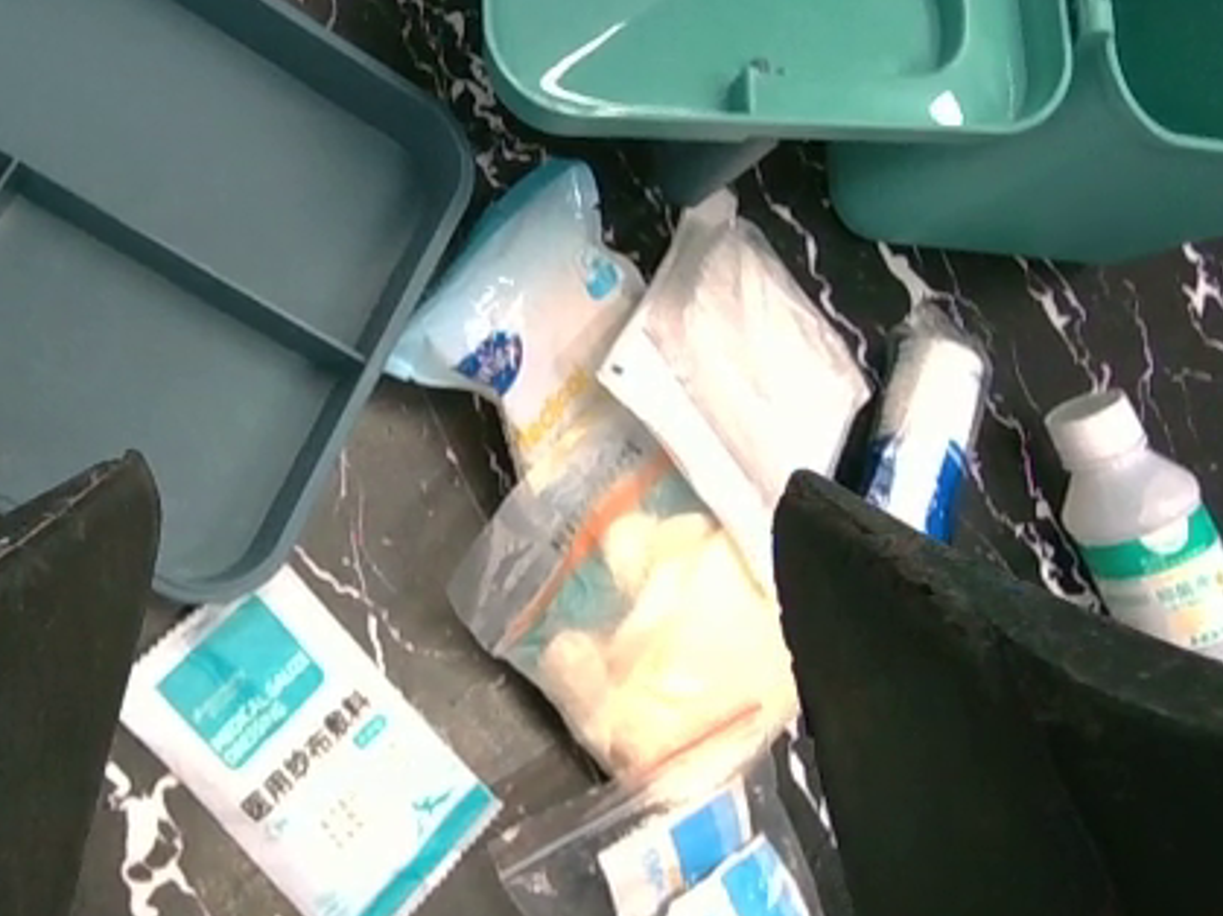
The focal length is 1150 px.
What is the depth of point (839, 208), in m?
0.41
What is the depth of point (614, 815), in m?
0.32
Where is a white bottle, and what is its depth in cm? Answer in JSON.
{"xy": [1166, 573], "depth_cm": 39.4}
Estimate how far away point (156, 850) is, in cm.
29.4
